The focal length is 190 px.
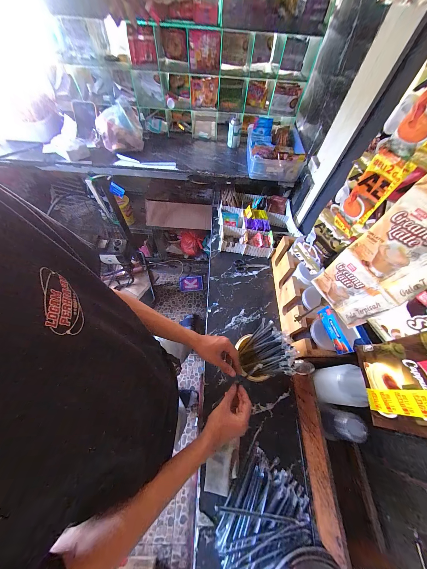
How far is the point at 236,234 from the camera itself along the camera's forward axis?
0.902 metres

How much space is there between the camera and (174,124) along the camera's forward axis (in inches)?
40.25

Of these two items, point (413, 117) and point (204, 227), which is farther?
point (204, 227)

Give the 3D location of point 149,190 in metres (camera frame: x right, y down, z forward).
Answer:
(-0.475, -0.692, 1.391)

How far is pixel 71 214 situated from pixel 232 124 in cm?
101.7

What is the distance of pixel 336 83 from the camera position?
0.785 m

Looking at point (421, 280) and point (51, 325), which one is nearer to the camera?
point (51, 325)

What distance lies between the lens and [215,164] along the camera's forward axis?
91.0 centimetres

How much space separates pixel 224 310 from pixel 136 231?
38.74 inches

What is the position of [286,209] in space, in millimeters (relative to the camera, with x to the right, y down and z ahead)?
(383, -394, 989)

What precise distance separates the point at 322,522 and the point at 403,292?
61.7 cm

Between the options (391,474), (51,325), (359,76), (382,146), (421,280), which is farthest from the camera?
(359,76)

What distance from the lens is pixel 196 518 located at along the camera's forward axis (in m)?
0.487

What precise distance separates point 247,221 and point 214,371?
2.193 ft

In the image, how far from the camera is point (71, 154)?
2.831ft

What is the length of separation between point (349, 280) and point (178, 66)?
124.8 centimetres

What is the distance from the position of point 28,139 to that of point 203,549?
1685mm

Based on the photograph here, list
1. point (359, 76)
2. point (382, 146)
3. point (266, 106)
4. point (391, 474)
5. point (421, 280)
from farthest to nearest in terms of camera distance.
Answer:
point (266, 106)
point (359, 76)
point (391, 474)
point (382, 146)
point (421, 280)

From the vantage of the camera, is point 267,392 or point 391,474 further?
point 267,392

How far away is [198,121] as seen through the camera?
3.918 ft

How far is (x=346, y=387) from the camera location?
461 mm

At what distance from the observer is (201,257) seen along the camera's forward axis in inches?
63.25

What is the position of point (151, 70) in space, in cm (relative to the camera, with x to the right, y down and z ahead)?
(-28.4, -98.5, 87.0)
